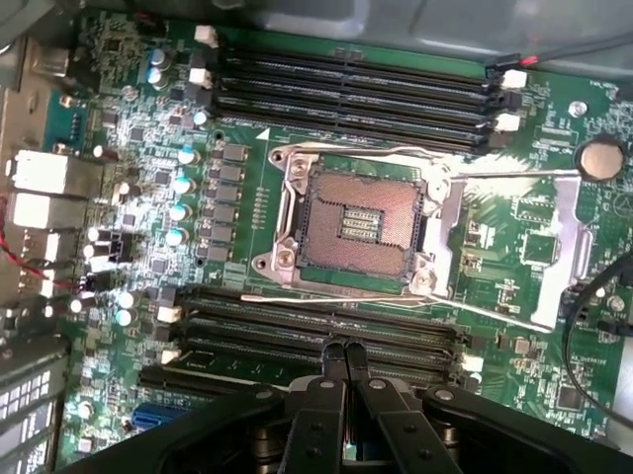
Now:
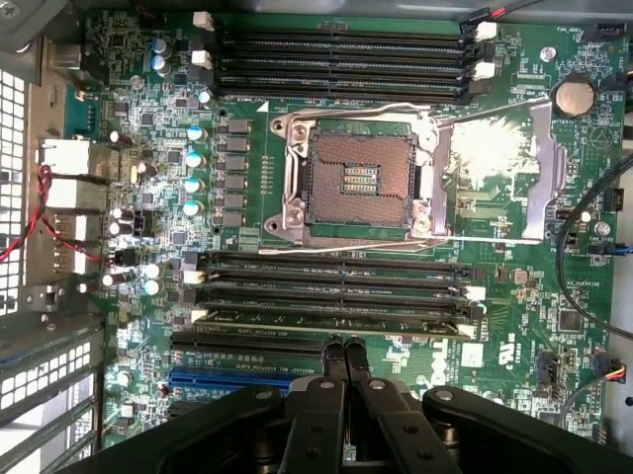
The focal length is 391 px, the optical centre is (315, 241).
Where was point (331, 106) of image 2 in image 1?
[337, 141]
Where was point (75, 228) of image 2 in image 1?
[46, 246]
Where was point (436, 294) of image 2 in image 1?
[429, 356]
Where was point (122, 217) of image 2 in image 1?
[98, 239]
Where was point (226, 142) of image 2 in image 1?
[219, 168]
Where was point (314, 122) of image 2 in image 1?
[316, 157]
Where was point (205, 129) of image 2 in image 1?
[198, 152]
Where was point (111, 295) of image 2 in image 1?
[80, 319]
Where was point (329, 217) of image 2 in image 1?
[323, 262]
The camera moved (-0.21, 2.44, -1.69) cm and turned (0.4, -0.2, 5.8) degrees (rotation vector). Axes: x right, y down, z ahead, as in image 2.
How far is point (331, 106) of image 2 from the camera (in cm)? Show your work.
Same point in image 1: (337, 141)
Lens distortion: small
Without the rotation = (337, 141) rotated by (-0.4, 0.2, -5.8) degrees = (328, 142)
Disparity in y = 142 − 106 = 36 px
Pixels from centre = 142 − 241 = -99 px
Depth = (focal length × move down − pixels from centre × move ahead) / disparity = (391 × 2.44 − (-99) × (-1.69)) / 36 = (954.04 − 167.31) / 36 = 786.73 / 36 = 21.9 cm
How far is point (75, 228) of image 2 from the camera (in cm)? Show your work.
Same point in image 1: (46, 246)
Lens distortion: small
Without the rotation = (46, 246) rotated by (-0.4, 0.2, -5.8) degrees = (50, 276)
Disparity in y = 276 − 228 = 48 px
Pixels from centre = 276 − 241 = 35 px
Depth = (focal length × move down − pixels from centre × move ahead) / disparity = (391 × 2.44 − 35 × (-1.69)) / 48 = (954.04 − (-59.15)) / 48 = 1013.19 / 48 = 21.1 cm
